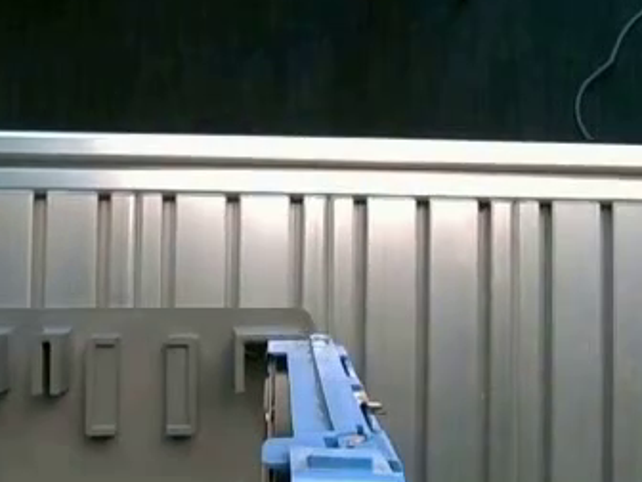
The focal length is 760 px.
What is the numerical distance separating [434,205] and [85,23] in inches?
40.37

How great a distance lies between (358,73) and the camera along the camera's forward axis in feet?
4.426

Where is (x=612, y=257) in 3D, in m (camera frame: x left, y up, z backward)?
(-0.186, -0.011, -0.492)

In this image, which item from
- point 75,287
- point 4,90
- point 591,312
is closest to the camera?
point 75,287

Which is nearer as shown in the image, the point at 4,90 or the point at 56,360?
the point at 56,360

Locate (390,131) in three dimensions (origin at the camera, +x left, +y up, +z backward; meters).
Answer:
(-0.121, 0.192, -1.348)

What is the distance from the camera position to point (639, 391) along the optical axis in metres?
0.486

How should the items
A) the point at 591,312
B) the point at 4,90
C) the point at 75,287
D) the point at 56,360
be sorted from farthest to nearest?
the point at 4,90
the point at 591,312
the point at 75,287
the point at 56,360

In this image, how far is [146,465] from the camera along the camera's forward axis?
17.55 inches

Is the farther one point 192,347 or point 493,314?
point 493,314

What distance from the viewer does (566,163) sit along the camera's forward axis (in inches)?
19.35

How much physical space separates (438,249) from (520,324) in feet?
0.231

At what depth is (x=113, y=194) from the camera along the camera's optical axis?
0.465 meters

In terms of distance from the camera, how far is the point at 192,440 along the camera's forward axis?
1.474ft

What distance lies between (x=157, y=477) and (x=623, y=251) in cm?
32.5

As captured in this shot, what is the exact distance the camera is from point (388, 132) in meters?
1.348

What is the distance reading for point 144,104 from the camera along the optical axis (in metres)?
1.313

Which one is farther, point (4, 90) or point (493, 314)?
point (4, 90)

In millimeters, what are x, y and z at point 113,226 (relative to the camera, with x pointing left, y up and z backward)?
(128, 9, -463)

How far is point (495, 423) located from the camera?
47.6 cm

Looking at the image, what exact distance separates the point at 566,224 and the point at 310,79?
35.85 inches

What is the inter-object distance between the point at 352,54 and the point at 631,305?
947 mm

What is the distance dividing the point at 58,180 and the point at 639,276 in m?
0.372
